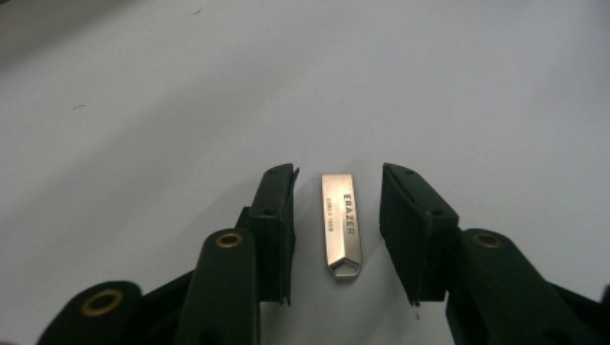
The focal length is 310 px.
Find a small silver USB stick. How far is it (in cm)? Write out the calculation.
Position in the image: (341, 227)
Edge pixels: (337, 175), (345, 279)
Apparent size = √((345 - 337)² + (279 - 175)²) = 104 px
Actual size ≈ 3.8 cm
Depth = focal length · actual size / apparent size = 310 · 3.8 / 104 = 11.3 cm
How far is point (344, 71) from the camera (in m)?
0.15
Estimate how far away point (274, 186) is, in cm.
8.5
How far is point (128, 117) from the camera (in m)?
0.13
